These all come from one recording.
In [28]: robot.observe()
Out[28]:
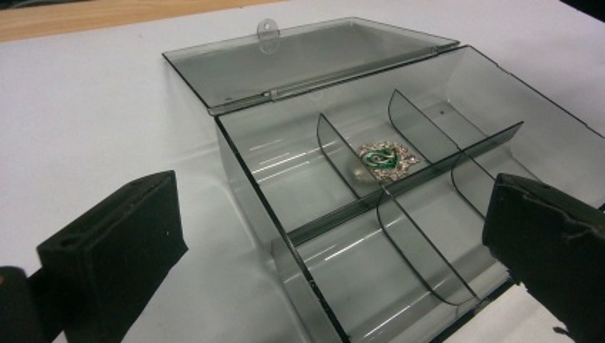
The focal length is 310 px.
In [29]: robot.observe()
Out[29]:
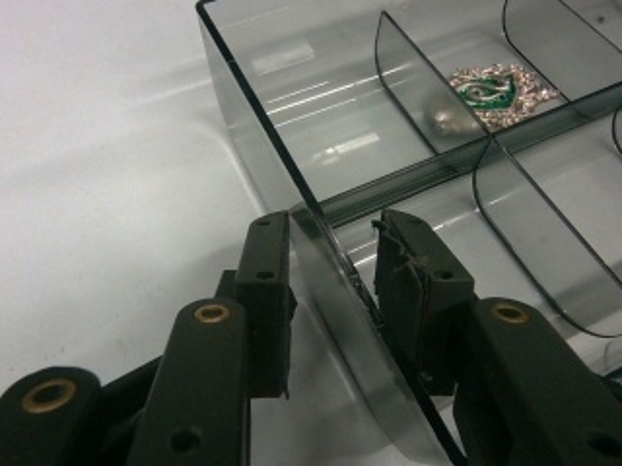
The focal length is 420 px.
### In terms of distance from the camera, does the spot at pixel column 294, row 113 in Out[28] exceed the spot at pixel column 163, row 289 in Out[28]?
Yes.

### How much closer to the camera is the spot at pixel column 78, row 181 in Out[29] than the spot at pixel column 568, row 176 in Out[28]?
5.7 cm.

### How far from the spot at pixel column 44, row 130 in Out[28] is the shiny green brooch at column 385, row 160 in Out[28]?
20.5 cm.

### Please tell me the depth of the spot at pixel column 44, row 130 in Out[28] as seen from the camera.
18.4 cm.

